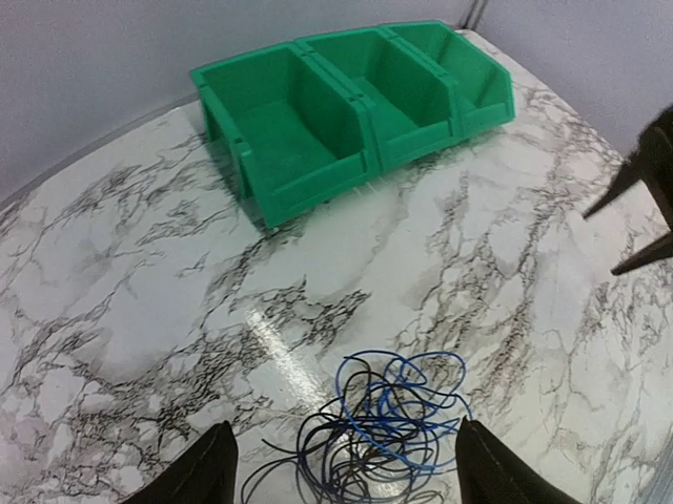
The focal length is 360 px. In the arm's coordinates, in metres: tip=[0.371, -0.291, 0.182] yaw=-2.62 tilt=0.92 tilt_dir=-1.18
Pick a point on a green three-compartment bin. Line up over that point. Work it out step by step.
Green three-compartment bin: at (319, 114)
Spot straight below the gripper: (311, 434)
Gap right in the image ≈ -0.004 m
Gap up in the image ≈ 0.301 m
Image right, in the arm's axes = (cos(yaw), sin(yaw)) = (cos(-2.62), sin(-2.62)) = (-0.867, -0.498)
Image up, in the arm's axes = (-sin(yaw), cos(yaw)) = (0.498, -0.867)
Move = gap right · image right + gap up · image up = -0.004 · (-0.867, -0.498) + 0.301 · (0.498, -0.867) = (0.153, -0.259) m
New position = tip + move = (0.371, -0.291) + (0.153, -0.259) = (0.524, -0.550) m
Length of the move = √(0.153² + (-0.259)²) = 0.301 m
Lined up to begin with (within 0.02 m)? 0.301 ≥ 0.02, so no
